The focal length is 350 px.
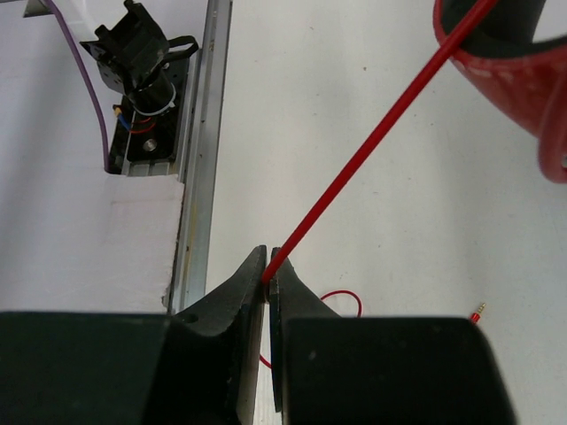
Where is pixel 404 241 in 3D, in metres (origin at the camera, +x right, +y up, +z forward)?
(0.137, -0.027, 0.393)

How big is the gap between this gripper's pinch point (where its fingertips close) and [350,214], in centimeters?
27.9

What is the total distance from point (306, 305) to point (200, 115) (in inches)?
19.15

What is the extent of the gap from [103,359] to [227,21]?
661 mm

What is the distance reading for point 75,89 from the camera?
0.566 meters

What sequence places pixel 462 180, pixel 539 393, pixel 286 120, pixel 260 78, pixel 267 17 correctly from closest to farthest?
pixel 539 393
pixel 462 180
pixel 286 120
pixel 260 78
pixel 267 17

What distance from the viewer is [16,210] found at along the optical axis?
0.487 m

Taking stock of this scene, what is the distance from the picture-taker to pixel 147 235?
439mm

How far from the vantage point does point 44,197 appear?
48.8 cm

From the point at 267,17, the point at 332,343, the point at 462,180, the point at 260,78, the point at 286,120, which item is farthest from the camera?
the point at 267,17

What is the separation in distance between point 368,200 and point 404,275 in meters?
0.098

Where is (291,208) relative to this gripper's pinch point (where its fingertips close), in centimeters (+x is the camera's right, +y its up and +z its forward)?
(1.5, 2.8, 27.9)

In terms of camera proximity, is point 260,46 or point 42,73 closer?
point 260,46

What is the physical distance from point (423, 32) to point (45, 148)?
0.596m

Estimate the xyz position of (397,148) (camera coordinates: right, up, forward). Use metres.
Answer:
(0.144, 0.088, 0.440)

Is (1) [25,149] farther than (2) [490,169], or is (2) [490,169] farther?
(1) [25,149]

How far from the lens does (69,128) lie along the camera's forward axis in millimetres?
534

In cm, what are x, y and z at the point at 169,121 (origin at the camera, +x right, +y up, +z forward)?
(-16.5, 13.8, 49.9)

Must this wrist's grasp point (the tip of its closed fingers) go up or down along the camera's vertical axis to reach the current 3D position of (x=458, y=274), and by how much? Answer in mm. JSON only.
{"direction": "down", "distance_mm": 44}

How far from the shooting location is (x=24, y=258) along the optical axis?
0.454 meters

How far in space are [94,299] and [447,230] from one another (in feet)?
1.390

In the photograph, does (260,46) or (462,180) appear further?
(260,46)

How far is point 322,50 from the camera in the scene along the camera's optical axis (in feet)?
1.717

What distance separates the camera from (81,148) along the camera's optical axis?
1.690ft

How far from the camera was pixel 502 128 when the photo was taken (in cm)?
43.0

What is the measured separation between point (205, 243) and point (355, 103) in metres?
0.278

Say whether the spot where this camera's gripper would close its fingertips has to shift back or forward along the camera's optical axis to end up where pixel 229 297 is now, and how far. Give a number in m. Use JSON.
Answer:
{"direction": "back", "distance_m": 0.059}
